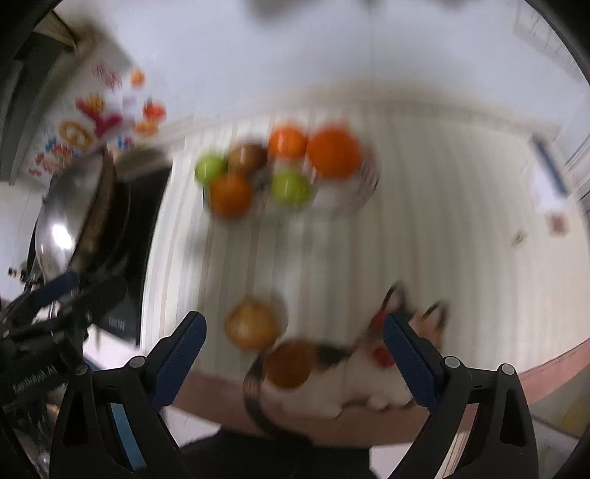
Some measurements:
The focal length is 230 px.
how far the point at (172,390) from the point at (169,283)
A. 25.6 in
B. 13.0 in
B
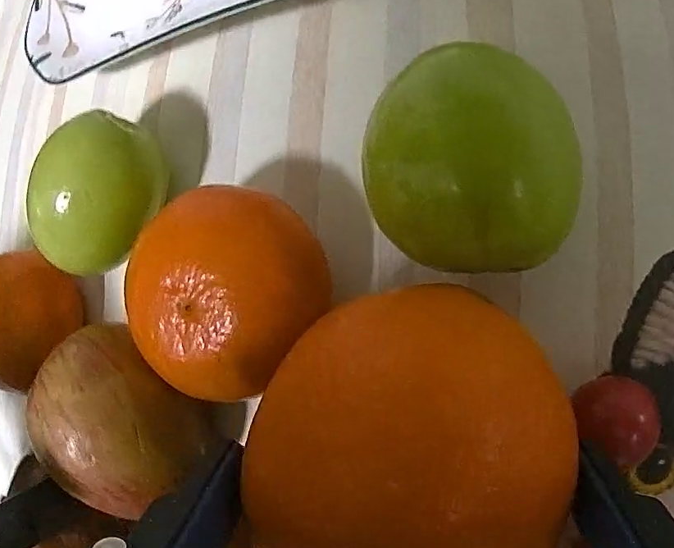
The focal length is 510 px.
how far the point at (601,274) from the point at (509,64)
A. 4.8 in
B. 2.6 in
B
